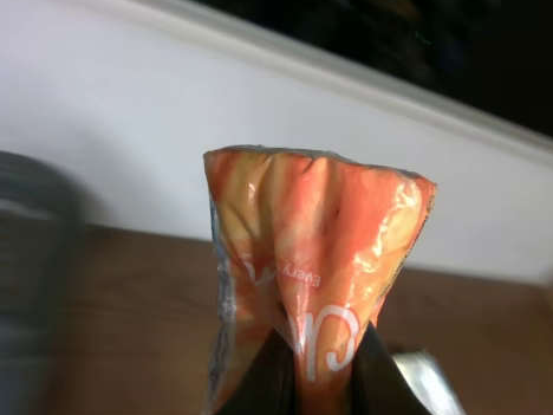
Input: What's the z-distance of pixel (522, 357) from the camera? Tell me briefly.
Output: Approximately 0.821 m.
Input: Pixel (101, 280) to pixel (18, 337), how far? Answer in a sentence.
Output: It's about 0.133 m.
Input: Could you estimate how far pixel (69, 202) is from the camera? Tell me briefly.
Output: About 0.608 m.
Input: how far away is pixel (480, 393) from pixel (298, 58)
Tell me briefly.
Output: Approximately 0.706 m.
